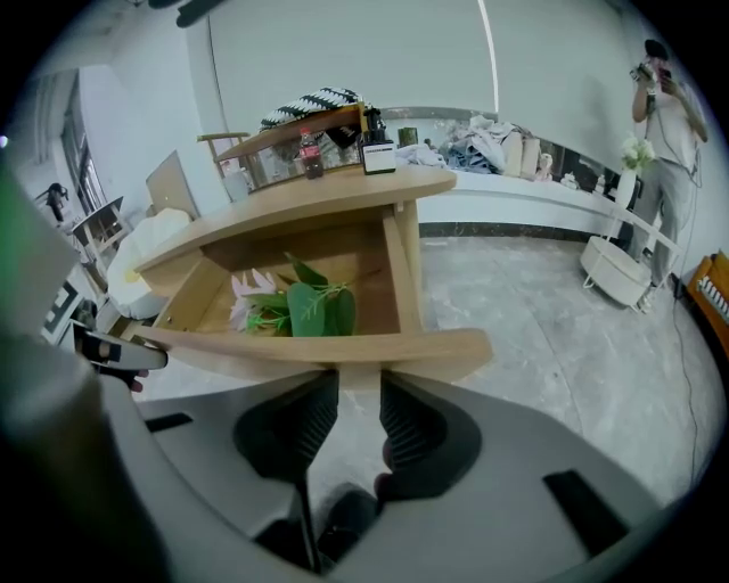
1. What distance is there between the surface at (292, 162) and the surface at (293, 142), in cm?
around 10.8 centimeters
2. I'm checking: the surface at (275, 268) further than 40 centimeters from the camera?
no
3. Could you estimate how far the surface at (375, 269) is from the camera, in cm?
around 25.2 centimeters
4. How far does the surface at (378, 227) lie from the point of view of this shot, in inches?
around 13.2 inches
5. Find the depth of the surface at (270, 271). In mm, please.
around 288 millimeters
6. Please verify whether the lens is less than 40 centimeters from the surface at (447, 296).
no
